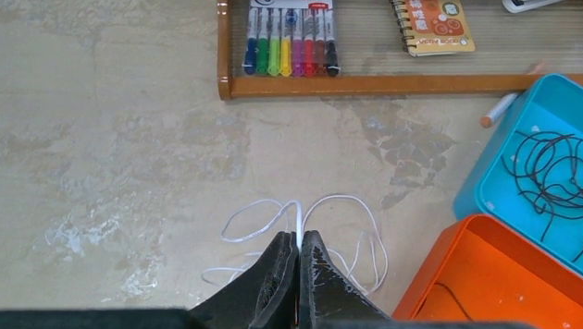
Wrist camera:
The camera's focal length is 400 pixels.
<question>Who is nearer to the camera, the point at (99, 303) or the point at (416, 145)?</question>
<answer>The point at (99, 303)</answer>
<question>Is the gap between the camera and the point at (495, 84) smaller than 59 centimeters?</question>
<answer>Yes</answer>
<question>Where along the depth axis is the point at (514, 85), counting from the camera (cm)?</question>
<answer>Roughly 43.6 centimeters</answer>
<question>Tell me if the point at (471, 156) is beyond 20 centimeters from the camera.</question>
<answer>Yes</answer>
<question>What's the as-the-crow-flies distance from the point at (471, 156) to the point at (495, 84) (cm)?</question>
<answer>Roughly 8.8 centimeters</answer>
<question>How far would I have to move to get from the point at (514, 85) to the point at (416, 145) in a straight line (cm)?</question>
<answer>Roughly 13.4 centimeters</answer>
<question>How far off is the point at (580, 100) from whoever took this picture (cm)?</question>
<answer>Roughly 39.9 centimeters</answer>
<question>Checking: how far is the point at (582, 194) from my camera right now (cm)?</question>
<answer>Roughly 41.2 centimeters</answer>
